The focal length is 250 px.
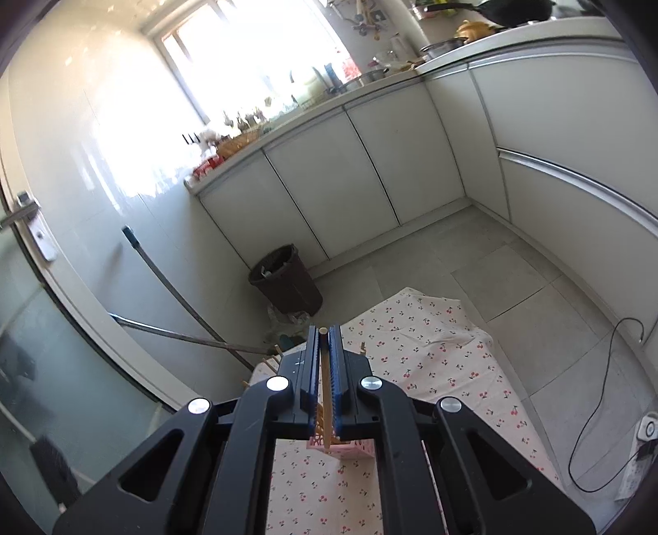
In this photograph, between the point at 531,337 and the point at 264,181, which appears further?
the point at 264,181

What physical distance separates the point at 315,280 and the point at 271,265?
28.6 centimetres

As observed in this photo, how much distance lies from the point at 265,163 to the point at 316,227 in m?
0.40

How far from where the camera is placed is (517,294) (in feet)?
2.23

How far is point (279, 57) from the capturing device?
1215mm

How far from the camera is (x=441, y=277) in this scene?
948mm

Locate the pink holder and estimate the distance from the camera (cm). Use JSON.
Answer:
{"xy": [353, 450], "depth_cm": 30.9}

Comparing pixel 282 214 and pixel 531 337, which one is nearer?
pixel 531 337

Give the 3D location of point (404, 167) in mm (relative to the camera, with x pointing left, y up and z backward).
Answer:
(-375, 486, -1073)

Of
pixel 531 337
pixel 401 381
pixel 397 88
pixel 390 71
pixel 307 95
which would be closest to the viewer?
pixel 401 381

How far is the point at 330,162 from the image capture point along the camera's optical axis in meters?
1.06

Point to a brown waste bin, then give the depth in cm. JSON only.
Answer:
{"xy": [287, 280], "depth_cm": 104.5}

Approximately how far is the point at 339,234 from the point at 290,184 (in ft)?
1.14

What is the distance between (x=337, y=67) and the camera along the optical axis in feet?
4.03

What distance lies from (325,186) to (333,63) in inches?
37.19

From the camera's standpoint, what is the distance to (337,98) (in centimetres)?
89.9

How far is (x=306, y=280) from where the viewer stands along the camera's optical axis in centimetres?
113.4

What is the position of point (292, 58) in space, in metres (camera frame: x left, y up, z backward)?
(0.213, 1.403, -1.215)

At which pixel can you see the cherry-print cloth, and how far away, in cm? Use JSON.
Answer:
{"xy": [432, 362], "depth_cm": 42.5}

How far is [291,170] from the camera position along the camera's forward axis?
42.06 inches
